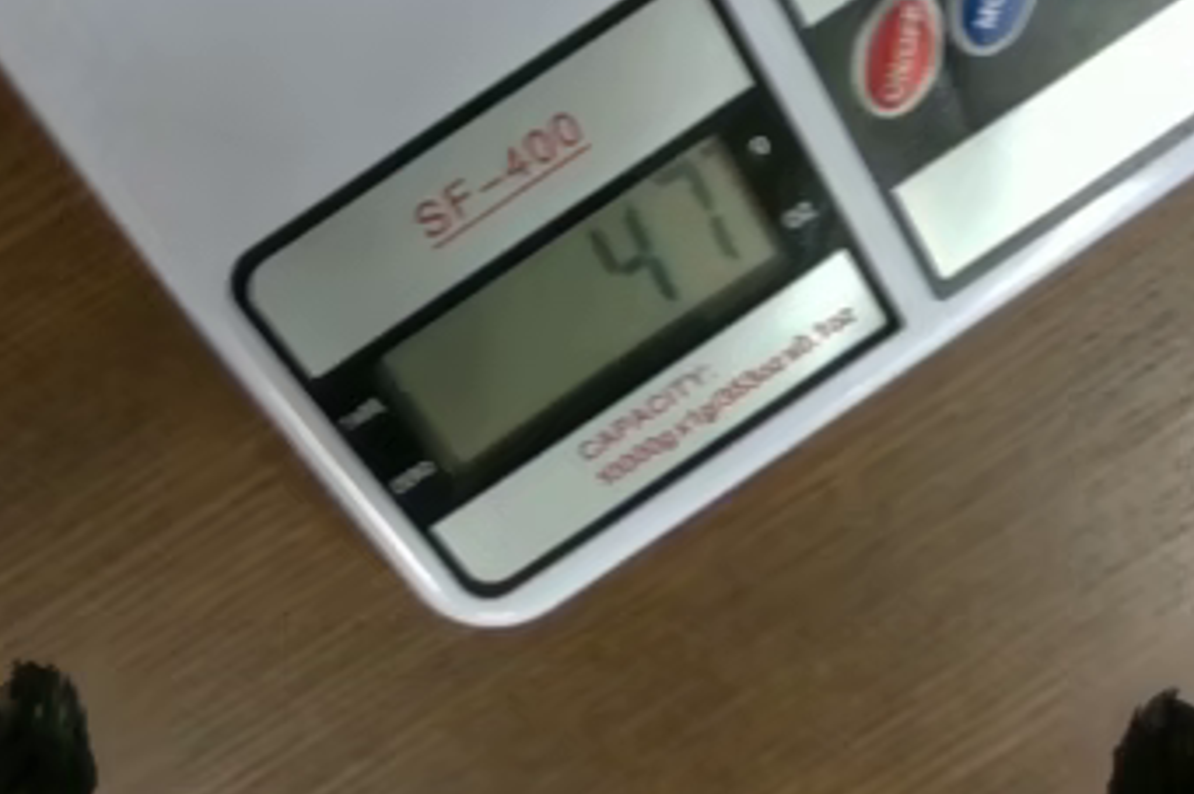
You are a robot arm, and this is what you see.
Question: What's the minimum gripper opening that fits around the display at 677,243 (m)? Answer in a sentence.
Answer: Width-wise, the display at 677,243 comes in at 0.017 m.

